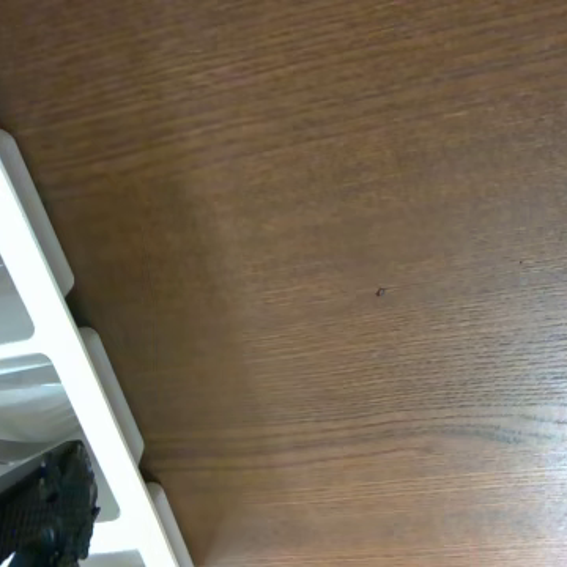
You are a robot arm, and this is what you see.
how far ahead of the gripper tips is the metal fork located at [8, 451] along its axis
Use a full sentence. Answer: The forward distance from the fingertips along the tool axis to the metal fork located at [8, 451] is 158 mm.
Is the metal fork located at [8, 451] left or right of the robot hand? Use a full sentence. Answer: Relative to the gripper, the metal fork located at [8, 451] is on the left.
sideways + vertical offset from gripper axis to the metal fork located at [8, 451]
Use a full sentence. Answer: The in-plane displacement from the gripper axis to the metal fork located at [8, 451] amounts to 196 mm to the left and 145 mm down.
